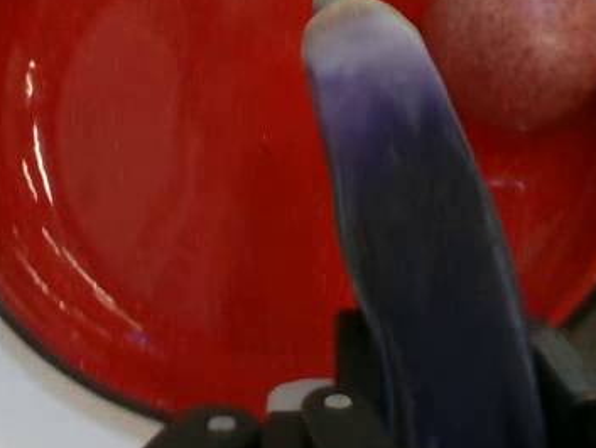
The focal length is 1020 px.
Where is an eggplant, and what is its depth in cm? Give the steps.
Pixel: (428, 279)
Edges: (352, 276), (502, 235)
Size in the image = √((502 − 352)² + (276 − 235)²) = 156 px
Physical size ≈ 2.6 cm
Distance = focal length × physical size / size in the image = 1020 × 2.6 / 156 = 17.0 cm
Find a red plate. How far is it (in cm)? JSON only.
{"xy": [88, 124], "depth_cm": 36.7}
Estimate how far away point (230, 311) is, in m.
0.341
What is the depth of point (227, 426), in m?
0.135
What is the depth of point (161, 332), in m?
0.339
